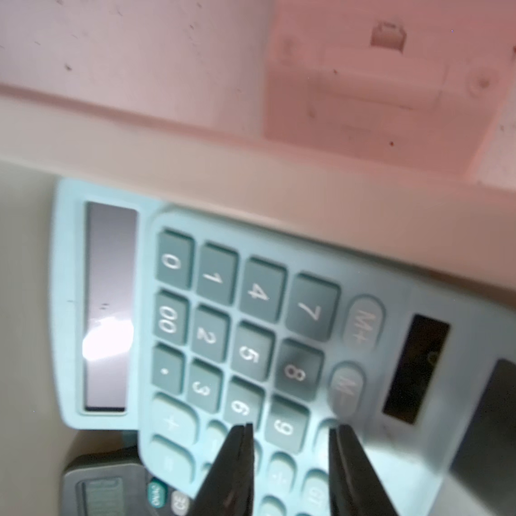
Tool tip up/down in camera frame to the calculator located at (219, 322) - Up
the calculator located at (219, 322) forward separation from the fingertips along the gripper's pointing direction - 24mm
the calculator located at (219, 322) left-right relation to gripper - Left
